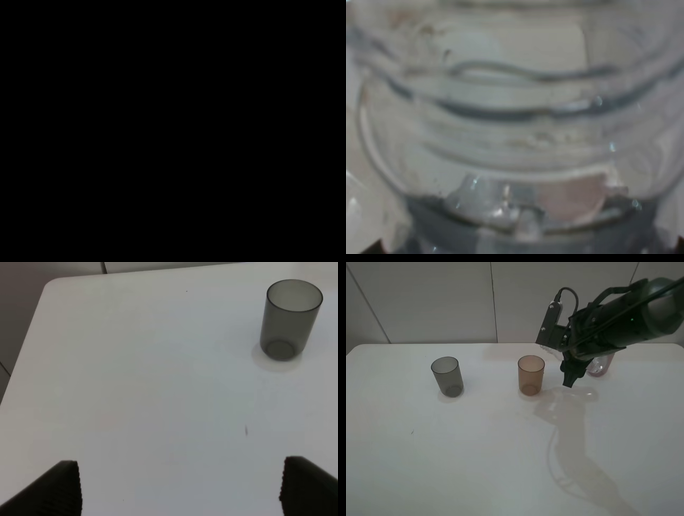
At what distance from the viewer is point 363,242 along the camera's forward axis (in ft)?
0.70

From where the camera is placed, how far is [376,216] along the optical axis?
0.709 feet

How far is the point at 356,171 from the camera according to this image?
208mm

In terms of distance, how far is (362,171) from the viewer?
20.8 centimetres
